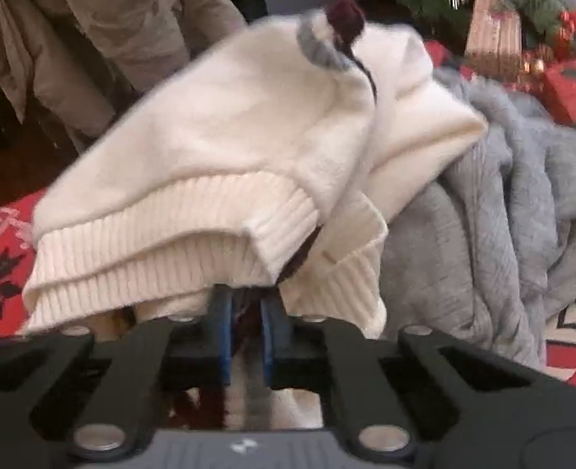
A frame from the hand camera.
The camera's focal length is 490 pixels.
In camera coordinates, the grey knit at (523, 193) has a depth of 0.173 m.
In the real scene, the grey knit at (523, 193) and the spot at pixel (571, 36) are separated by 0.813 m, point to point.
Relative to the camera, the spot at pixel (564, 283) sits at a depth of 0.178 m.
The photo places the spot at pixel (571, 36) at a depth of 0.751 m.
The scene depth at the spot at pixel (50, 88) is 0.837 m.
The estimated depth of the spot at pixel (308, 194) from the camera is 0.130 m.
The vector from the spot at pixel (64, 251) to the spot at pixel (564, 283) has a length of 0.189 m.
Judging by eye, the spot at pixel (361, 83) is 0.134 m from the camera.
